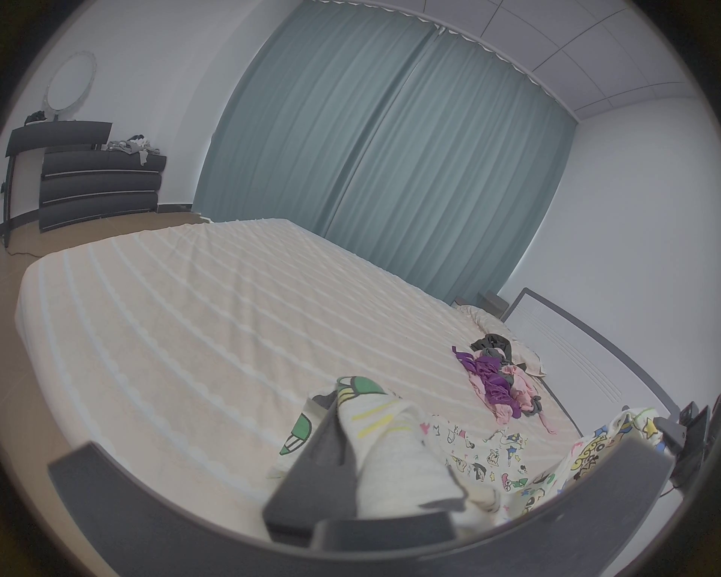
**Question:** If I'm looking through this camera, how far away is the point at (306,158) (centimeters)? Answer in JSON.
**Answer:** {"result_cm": 143}

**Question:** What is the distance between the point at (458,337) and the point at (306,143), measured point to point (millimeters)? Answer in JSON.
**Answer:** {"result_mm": 1813}

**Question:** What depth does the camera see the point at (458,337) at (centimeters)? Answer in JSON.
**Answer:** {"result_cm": 88}

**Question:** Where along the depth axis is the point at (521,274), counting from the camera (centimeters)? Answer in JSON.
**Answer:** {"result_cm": 147}

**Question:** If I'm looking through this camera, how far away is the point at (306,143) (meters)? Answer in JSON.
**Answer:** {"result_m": 1.38}

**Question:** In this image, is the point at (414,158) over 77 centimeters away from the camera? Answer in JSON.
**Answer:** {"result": true}

